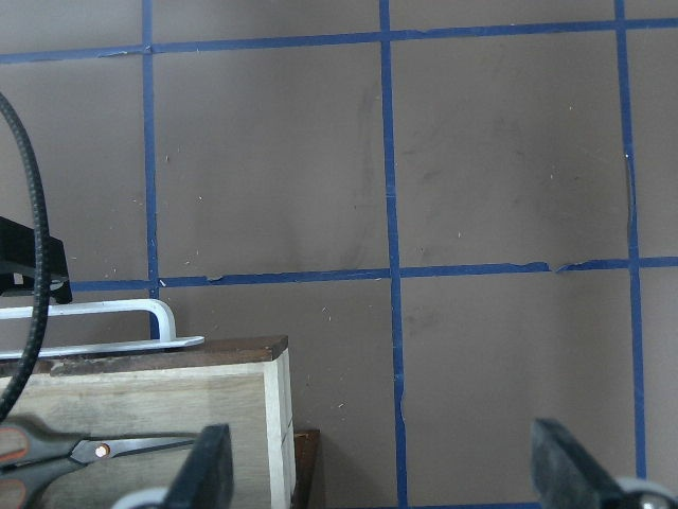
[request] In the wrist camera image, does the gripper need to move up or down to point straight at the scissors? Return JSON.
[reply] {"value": "down"}
